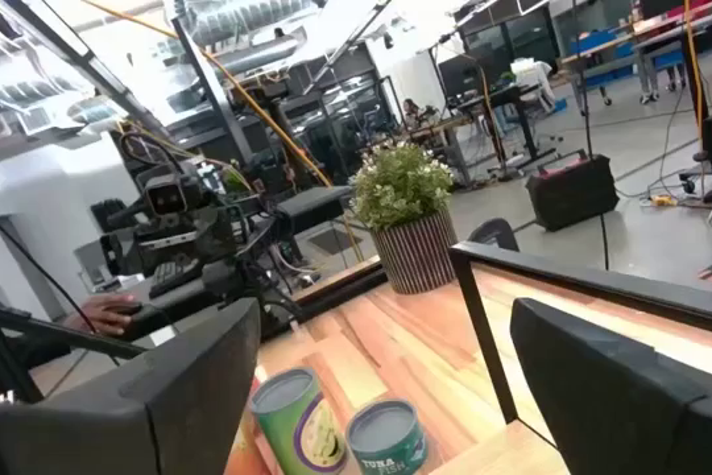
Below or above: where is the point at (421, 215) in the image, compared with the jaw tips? above
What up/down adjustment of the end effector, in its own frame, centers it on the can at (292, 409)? 7.9 in down
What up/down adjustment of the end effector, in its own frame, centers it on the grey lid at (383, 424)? 8.9 in down
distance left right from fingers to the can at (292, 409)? 2.4 in left
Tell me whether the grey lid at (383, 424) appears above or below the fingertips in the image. below
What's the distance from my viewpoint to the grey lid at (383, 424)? approx. 14.7 in
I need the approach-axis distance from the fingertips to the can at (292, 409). approx. 7.4 in
